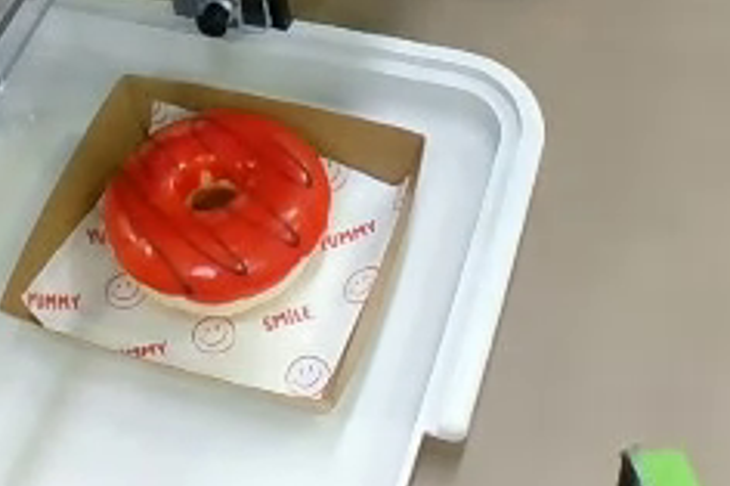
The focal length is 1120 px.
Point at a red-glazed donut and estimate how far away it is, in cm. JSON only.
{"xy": [218, 208], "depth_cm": 45.6}
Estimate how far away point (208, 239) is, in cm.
44.4
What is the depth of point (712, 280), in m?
0.453
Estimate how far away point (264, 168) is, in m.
0.463
